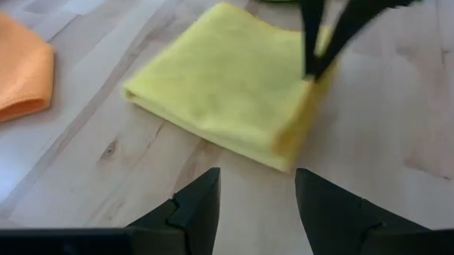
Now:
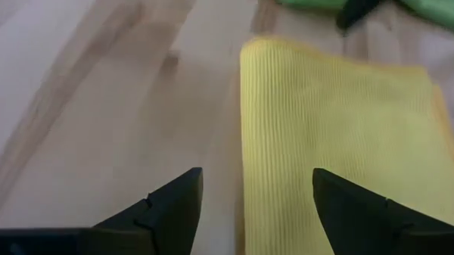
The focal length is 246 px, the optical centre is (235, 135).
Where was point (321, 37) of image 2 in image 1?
[290, 17]
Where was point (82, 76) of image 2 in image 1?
[142, 49]
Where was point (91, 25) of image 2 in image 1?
[148, 28]
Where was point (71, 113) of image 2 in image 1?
[135, 64]
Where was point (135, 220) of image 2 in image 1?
on the gripper
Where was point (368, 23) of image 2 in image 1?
[331, 4]
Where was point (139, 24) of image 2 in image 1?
[172, 24]
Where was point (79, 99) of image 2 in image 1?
[140, 59]
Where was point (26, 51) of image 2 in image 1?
[117, 42]
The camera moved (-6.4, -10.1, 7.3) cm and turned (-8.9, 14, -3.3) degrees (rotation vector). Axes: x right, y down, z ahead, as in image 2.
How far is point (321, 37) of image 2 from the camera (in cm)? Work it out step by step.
In image 1: (290, 17)
Lens distortion: small
With the camera's turn undone = (290, 17) rotated by (8.9, -14, 3.3) degrees = (239, -28)
Shift in x = 239 - 321 = -82 px
Pixels from centre = 239 - 235 = 4 px
Depth = (focal length * move right - pixels from centre * move ahead) / shift = (246 * (-6.4) - 4 * 7.3) / (-82) = (-1574.4 - 29.2) / (-82) = -1603.6 / (-82) = 19.6 cm
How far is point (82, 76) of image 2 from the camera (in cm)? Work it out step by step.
In image 1: (142, 49)
Lens distortion: small
With the camera's turn undone = (142, 49) rotated by (8.9, -14, 3.3) degrees = (61, -22)
Shift in y = -22 - 76 = -98 px
Pixels from centre = -22 - 135 = -157 px
Depth = (focal length * move down - pixels from centre * move ahead) / shift = (246 * (-10.1) - (-157) * 7.3) / (-98) = (-2484.6 - (-1146.1)) / (-98) = -1338.5 / (-98) = 13.7 cm
